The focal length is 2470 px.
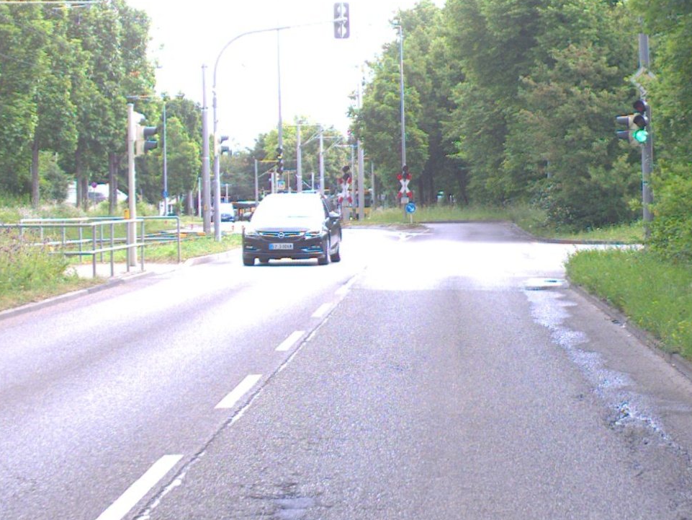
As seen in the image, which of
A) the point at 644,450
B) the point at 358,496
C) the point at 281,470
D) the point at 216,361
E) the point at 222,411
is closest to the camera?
the point at 358,496

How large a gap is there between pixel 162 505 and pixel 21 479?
1.64m

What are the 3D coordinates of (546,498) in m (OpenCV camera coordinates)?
(1.01, 1.19, 12.38)

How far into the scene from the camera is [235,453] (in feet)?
47.7

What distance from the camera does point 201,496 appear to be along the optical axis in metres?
12.5

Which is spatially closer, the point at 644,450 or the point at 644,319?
the point at 644,450

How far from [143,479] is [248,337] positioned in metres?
12.0

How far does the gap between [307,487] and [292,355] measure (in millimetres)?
10023

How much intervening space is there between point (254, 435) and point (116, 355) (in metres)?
7.50

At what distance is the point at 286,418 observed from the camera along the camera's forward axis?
16642mm

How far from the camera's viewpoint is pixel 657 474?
13334 millimetres

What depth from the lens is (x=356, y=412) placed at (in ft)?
56.2

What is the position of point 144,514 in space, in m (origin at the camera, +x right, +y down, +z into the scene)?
(-0.96, 1.20, 11.84)

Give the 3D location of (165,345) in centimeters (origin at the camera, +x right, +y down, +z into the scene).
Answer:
(-175, 83, 2406)

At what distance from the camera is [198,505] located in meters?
12.1

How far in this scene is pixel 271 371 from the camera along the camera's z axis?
20.9 m

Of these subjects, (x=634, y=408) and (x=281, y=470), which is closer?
(x=281, y=470)

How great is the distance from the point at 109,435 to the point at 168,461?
5.46 ft

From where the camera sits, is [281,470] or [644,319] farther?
[644,319]

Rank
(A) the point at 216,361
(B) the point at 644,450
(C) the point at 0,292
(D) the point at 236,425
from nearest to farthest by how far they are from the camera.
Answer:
(B) the point at 644,450
(D) the point at 236,425
(A) the point at 216,361
(C) the point at 0,292

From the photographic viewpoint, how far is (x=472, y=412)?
1704 cm

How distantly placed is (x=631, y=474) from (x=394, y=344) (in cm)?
1108

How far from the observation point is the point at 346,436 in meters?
15.4
